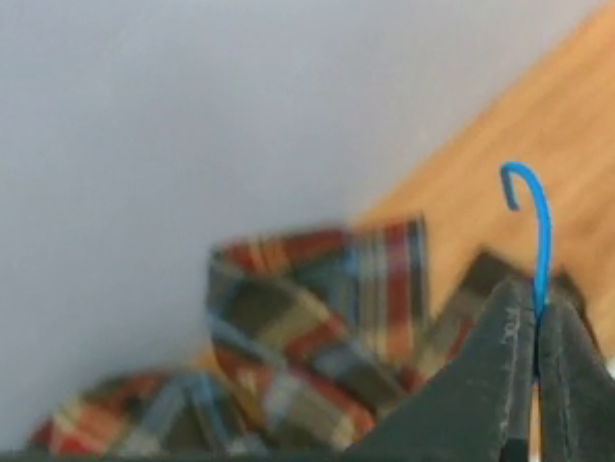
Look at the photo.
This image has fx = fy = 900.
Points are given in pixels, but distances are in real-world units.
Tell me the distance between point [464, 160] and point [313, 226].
12.1 centimeters

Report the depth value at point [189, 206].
61.8 centimeters

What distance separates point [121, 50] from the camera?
52.2 centimeters

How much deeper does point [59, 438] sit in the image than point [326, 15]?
8.7 centimeters

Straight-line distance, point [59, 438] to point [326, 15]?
32.5 centimeters

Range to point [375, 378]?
59.5 centimeters

